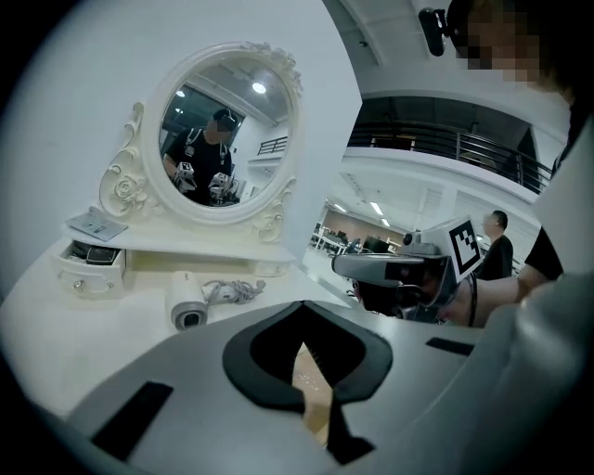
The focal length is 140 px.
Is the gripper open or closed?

It looks slightly open

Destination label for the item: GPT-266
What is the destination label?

GPT-266

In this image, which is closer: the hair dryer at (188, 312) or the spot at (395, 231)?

hair dryer at (188, 312)

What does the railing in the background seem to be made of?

Dark painted metal

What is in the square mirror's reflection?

The mirror is oval rather than square, and it reflects a person in a dark shirt and cap.

